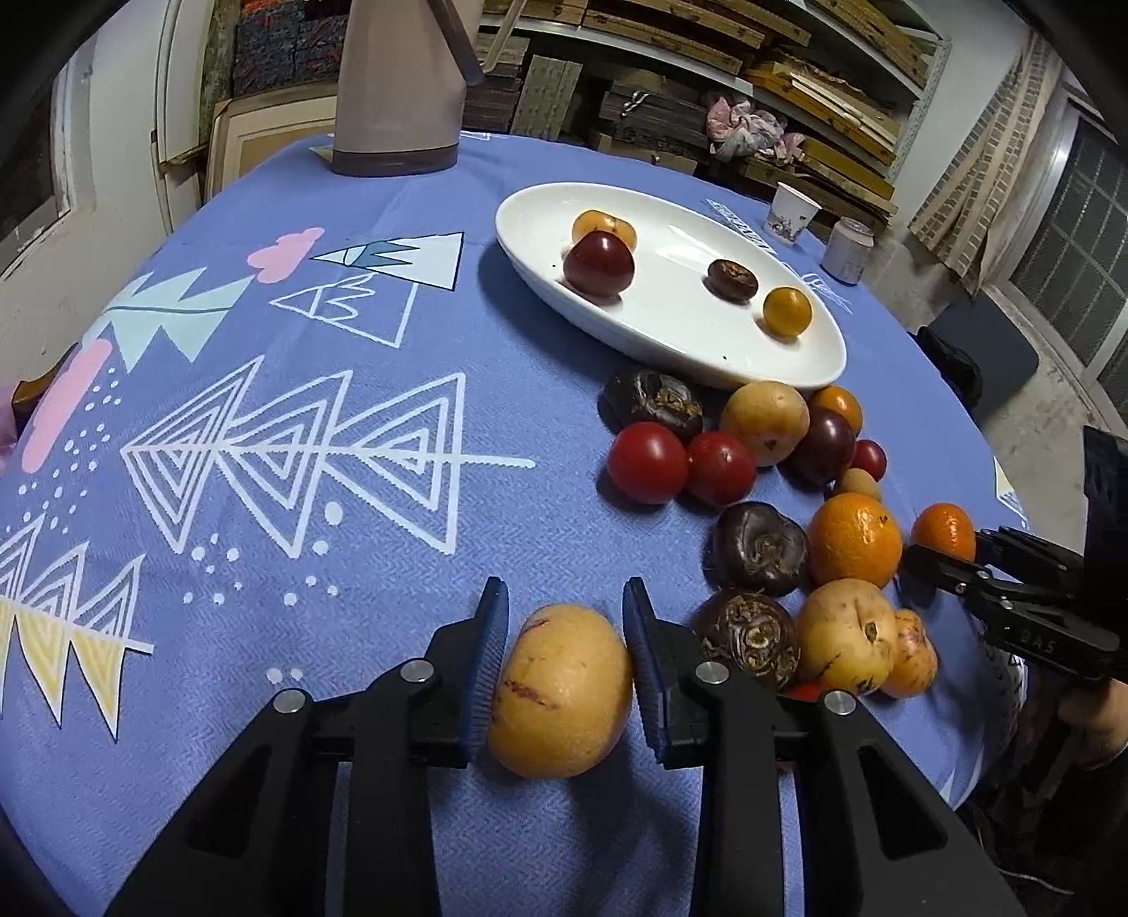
Measured across, the small red tomato seen at (648,466) comes to 1.2 in.
In camera coordinates, the white oval plate has a depth of 9.7 in.
The distance between the lens and the yellow-brown round fruit seen at (562,702) is 3.4 in.
The small red tomato seen at (648,466) sits 6.1 in from the camera.
